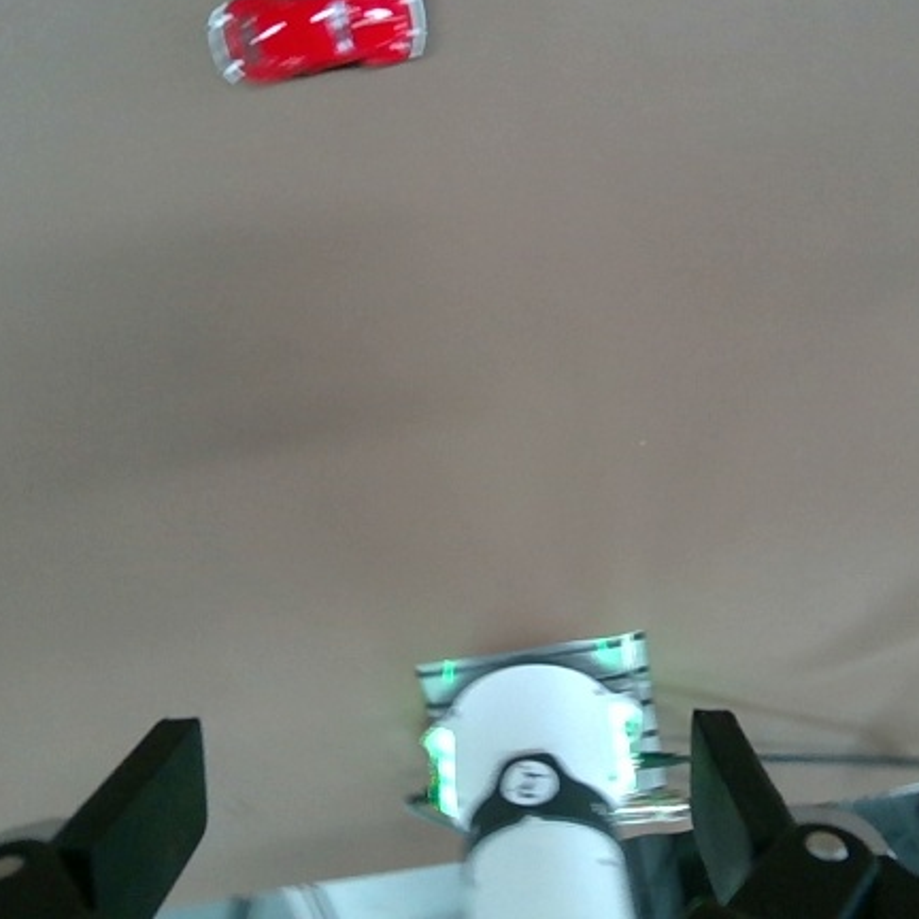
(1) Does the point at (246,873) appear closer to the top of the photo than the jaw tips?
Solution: No.
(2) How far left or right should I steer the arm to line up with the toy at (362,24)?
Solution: Approximately 6.8 centimetres to the left.
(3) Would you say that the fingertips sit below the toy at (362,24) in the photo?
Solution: Yes.
